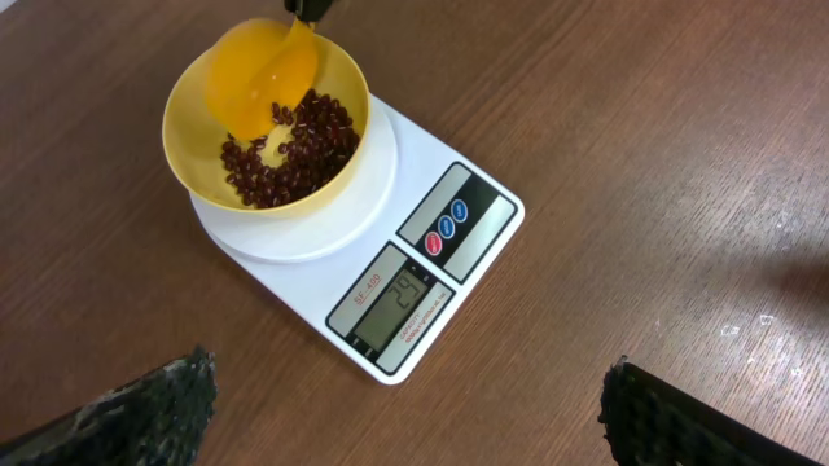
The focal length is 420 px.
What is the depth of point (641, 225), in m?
0.300
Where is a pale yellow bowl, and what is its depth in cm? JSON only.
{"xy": [194, 135], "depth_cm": 25.8}
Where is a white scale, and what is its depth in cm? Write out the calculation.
Pixel: (376, 264)
Endpoints: (285, 304), (422, 130)
Size in pixels = √((422 − 285)² + (304 − 130)²) = 221 px
True size ≈ 15.1 cm
Depth = focal length × true size / size in pixels = 420 × 15.1 / 221 = 28.7 cm
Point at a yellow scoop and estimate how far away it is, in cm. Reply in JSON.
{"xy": [263, 60], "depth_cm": 21.3}
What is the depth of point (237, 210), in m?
0.220
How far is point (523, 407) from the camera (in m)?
0.269
